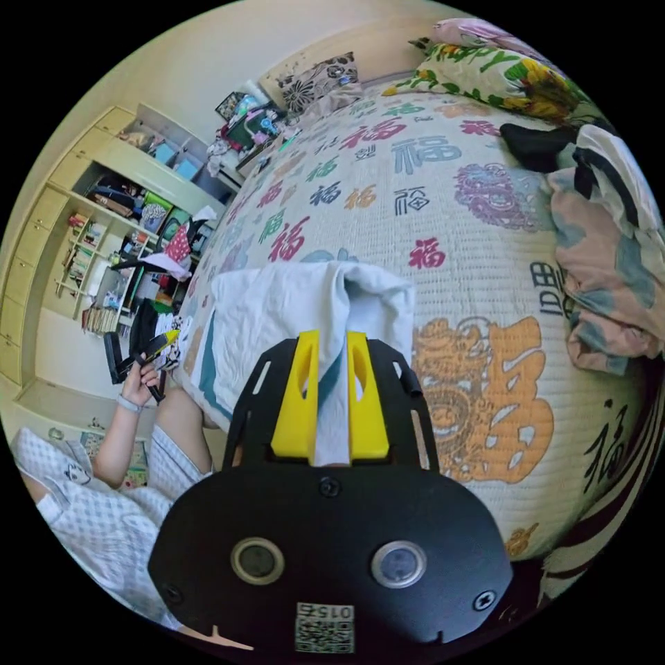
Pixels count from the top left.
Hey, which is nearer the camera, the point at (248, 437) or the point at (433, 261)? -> point at (248, 437)
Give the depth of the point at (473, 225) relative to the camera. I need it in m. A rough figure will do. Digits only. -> 0.17
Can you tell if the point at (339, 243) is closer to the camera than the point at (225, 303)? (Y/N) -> Y
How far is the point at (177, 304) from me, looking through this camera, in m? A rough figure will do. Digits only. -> 2.05
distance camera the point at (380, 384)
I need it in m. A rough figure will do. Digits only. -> 0.08
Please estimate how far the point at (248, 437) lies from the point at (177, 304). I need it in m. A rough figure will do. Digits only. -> 2.88
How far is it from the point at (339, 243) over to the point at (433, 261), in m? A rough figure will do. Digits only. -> 0.15
